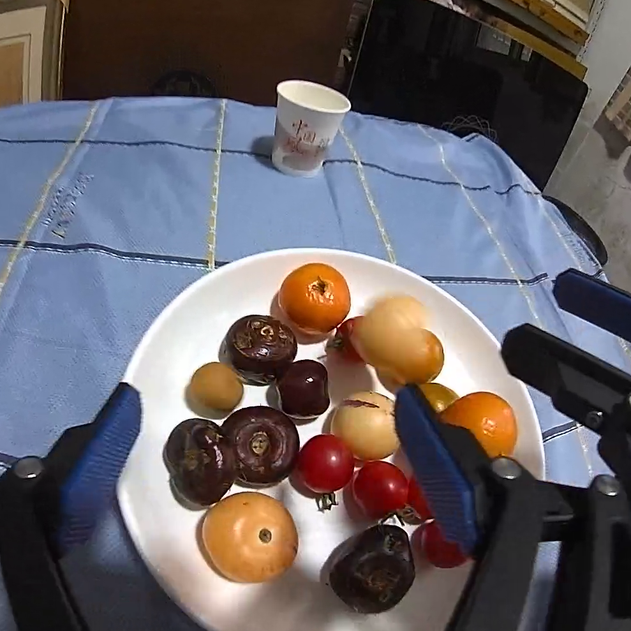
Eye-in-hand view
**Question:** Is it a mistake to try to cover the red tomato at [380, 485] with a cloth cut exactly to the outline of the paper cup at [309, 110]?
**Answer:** no

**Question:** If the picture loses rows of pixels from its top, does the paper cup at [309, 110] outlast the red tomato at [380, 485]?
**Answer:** no

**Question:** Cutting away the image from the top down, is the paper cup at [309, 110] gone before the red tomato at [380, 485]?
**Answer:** yes

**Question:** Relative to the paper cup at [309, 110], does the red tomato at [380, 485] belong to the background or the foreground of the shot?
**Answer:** the foreground

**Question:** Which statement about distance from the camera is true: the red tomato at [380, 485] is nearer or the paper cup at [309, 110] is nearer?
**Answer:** the red tomato is nearer

